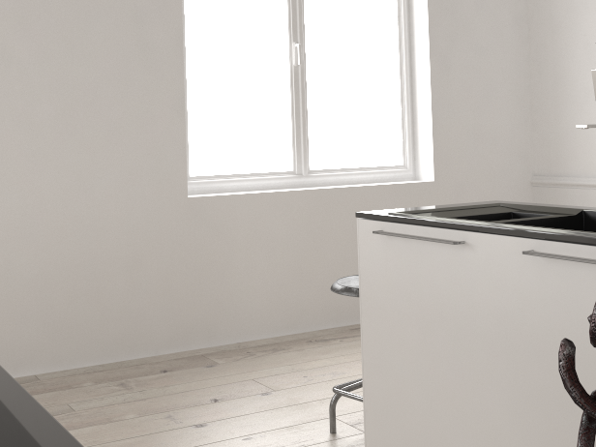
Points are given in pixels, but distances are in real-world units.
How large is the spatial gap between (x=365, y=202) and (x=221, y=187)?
0.92 meters

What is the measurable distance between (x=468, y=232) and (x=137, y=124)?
2.50 m

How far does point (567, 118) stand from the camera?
578cm

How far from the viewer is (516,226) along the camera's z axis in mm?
2333

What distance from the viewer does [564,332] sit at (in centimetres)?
219

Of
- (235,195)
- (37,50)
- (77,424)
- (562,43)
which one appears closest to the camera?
(77,424)

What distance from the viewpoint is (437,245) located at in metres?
2.54

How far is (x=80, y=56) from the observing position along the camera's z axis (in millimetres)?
4286

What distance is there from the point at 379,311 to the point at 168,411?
1.30 meters

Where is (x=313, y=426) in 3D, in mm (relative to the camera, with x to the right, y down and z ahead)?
(57, 789, 3510)

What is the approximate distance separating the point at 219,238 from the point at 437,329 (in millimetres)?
2384

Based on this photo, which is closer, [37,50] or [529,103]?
[37,50]

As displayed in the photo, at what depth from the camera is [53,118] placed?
167 inches

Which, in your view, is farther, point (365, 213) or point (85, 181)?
point (85, 181)

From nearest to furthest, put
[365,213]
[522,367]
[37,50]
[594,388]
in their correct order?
1. [594,388]
2. [522,367]
3. [365,213]
4. [37,50]

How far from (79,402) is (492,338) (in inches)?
83.6

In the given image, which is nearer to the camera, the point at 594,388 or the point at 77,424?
the point at 594,388

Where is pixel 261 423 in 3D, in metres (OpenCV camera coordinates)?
(-0.15, 0.79, 3.55)

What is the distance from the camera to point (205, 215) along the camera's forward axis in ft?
15.6

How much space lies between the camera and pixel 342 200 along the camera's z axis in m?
5.23

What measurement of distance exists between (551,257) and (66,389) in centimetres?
262

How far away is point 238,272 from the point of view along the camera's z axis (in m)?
4.88

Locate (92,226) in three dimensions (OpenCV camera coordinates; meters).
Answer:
(-1.06, 0.02, 4.40)
